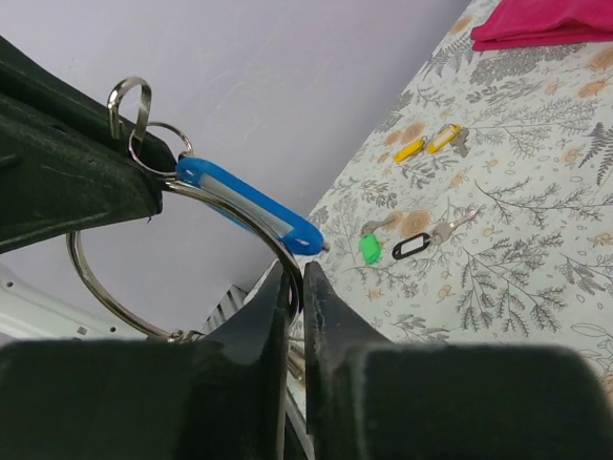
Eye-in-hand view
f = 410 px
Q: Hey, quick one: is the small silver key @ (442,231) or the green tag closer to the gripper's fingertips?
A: small silver key
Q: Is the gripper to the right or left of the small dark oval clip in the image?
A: left
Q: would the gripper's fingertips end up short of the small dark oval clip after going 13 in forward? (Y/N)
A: N
